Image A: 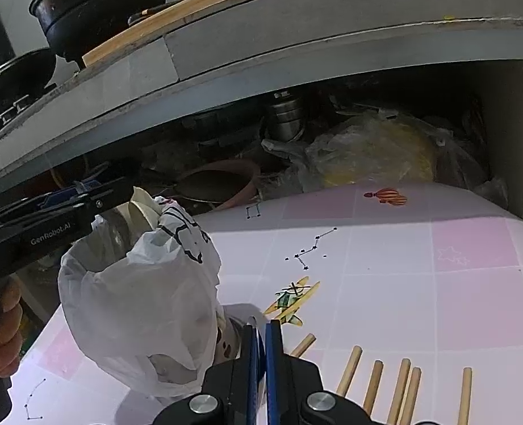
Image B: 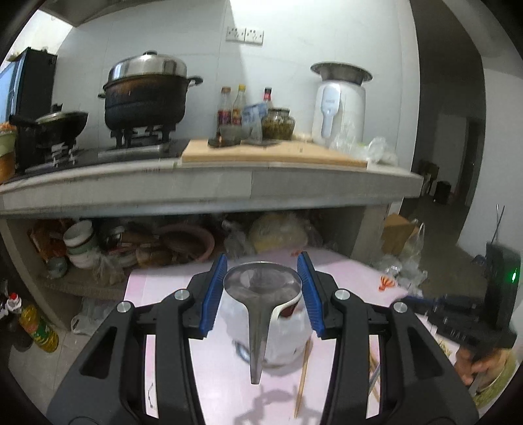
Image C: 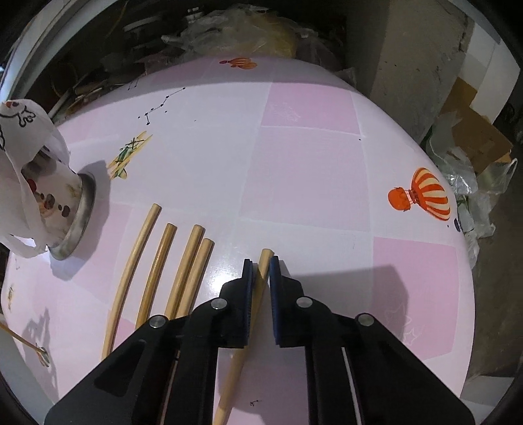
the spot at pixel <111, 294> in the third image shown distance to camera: 128mm
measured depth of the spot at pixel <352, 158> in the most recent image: 155mm
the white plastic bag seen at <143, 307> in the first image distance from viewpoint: 213mm
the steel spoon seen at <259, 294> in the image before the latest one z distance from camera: 106mm
